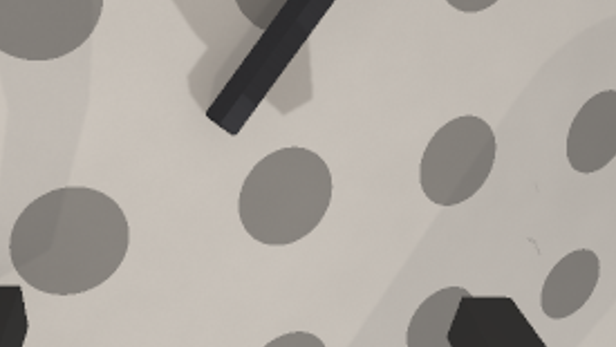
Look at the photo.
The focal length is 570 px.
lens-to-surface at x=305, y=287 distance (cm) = 15
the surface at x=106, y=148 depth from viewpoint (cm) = 11
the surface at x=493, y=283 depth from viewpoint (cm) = 19
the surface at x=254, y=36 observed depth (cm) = 12
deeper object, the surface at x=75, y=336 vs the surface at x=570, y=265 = surface at x=570, y=265
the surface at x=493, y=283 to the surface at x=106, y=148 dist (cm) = 13
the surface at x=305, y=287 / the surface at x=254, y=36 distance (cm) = 7
